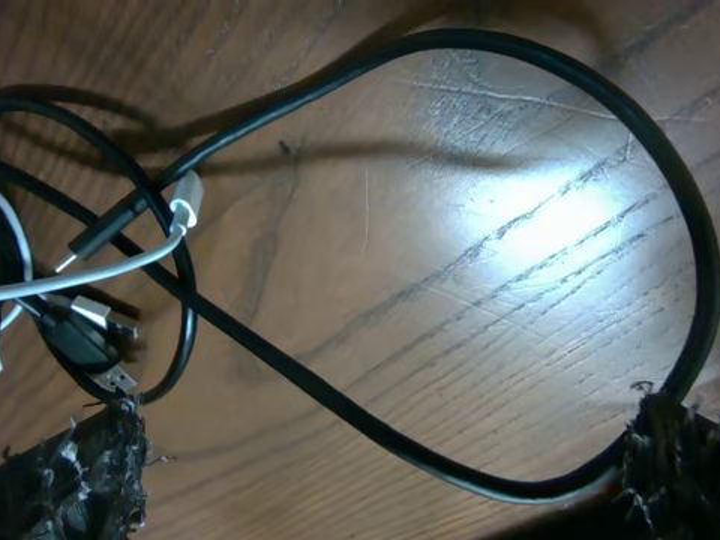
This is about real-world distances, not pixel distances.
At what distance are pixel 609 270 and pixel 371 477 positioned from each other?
0.495ft

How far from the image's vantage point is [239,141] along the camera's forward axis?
151 millimetres

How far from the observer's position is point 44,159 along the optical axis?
0.167 meters

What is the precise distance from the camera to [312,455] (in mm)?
234

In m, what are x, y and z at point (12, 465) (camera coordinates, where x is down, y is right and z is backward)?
(0.029, -0.051, -0.073)

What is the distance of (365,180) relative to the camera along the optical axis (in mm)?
151

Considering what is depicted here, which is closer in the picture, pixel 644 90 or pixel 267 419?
pixel 644 90

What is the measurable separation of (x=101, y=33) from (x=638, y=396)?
21.5cm

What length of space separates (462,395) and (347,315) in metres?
0.058

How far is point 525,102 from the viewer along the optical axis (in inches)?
5.07

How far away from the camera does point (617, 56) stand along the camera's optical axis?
0.390 ft

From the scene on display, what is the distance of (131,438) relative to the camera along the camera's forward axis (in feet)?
0.309

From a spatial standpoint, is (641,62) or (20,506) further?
(641,62)

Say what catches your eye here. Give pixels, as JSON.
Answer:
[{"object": "white cable", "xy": [32, 288]}, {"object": "black cable", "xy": [693, 224]}]

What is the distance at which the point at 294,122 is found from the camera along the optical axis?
14.4cm

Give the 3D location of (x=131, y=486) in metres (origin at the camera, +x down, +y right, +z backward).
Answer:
(0.041, -0.043, -0.093)

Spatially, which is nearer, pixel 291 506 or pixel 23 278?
pixel 23 278

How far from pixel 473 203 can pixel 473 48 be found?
44 millimetres
